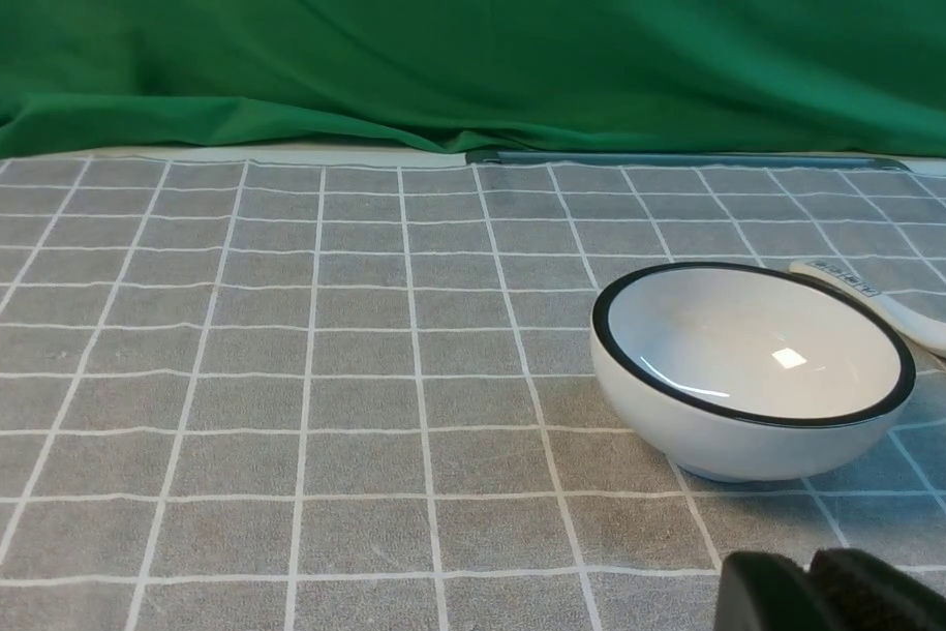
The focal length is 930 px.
Question: Set the gripper width for the bowl located at [758, 376]: how wide is it (centimeters)?
Answer: 11.1 centimetres.

Question: From this vantage point, how far off is the bowl located at [758, 376] (centimeters)?
Answer: 38.0 centimetres.

